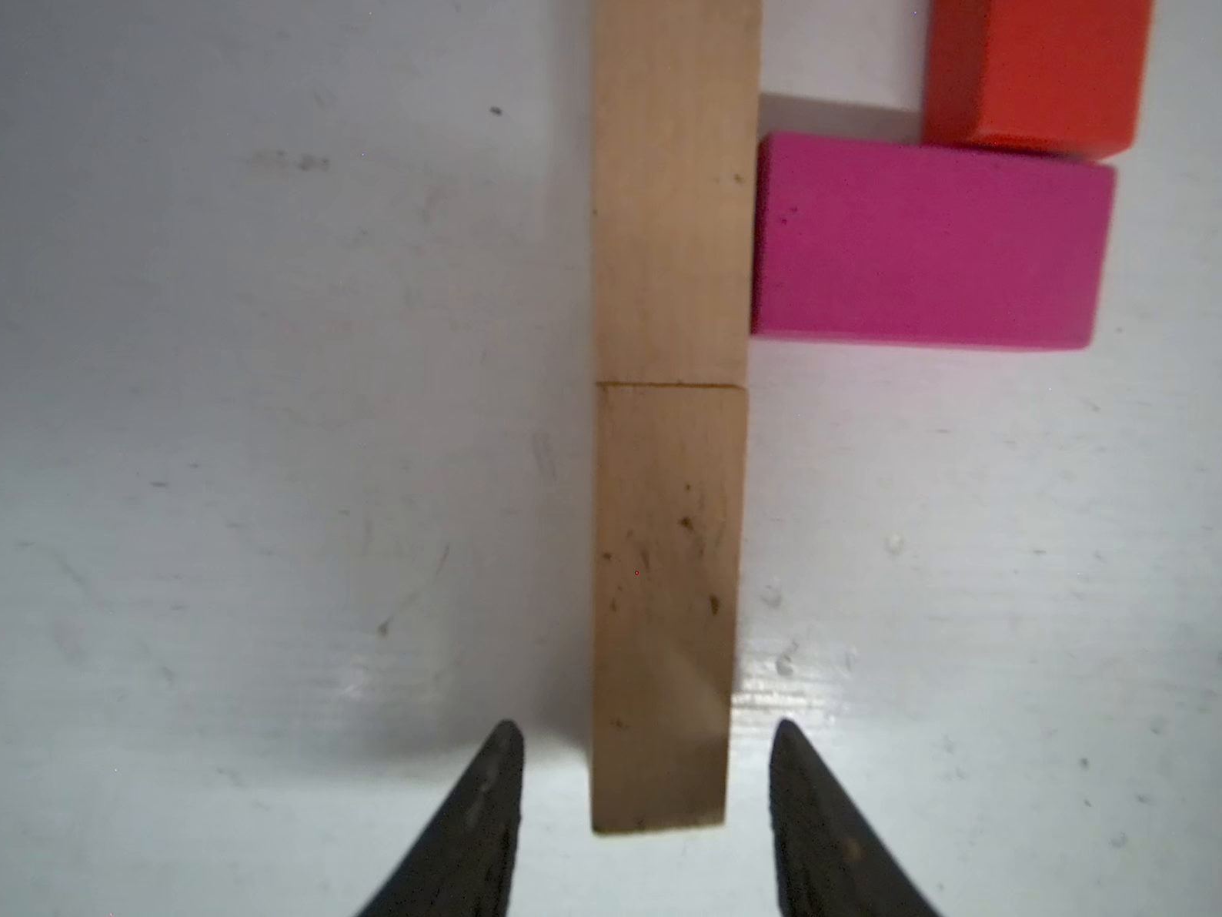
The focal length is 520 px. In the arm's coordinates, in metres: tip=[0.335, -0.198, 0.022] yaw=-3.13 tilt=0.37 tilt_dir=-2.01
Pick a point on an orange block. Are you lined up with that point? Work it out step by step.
Orange block: pixel (1033, 65)
Spot straight below the gripper: (642, 745)
Offset right in the image ≈ 0.061 m
Offset up in the image ≈ 0.107 m
Image right, in the arm's axes = (cos(yaw), sin(yaw)) = (cos(-3.13), sin(-3.13)) = (-1.000, -0.012)
Image up, in the arm's axes = (-sin(yaw), cos(yaw)) = (0.012, -1.000)
Move = offset right × image right + offset up × image up = 0.061 × (-1.000, -0.012) + 0.107 × (0.012, -1.000) = (-0.060, -0.108) m
Target = tip + move = (0.335, -0.198) + (-0.060, -0.108) = (0.275, -0.306) m
Length of the move = √((-0.060)² + (-0.108)²) = 0.124 m
Lined up (within 0.02 m)? 0.124 ≥ 0.02, so no
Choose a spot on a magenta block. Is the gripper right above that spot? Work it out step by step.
Magenta block: pixel (915, 245)
Spot straight below the gripper: (642, 745)
Offset right in the image ≈ 0.044 m
Offset up in the image ≈ 0.081 m
Image right, in the arm's axes = (cos(yaw), sin(yaw)) = (cos(-3.13), sin(-3.13)) = (-1.000, -0.012)
Image up, in the arm's axes = (-sin(yaw), cos(yaw)) = (0.012, -1.000)
Move = offset right × image right + offset up × image up = 0.044 × (-1.000, -0.012) + 0.081 × (0.012, -1.000) = (-0.043, -0.082) m
Target = tip + move = (0.335, -0.198) + (-0.043, -0.082) = (0.292, -0.280) m
Length of the move = √((-0.043)² + (-0.082)²) = 0.093 m
Lined up (within 0.02 m)? 0.093 ≥ 0.02, so no
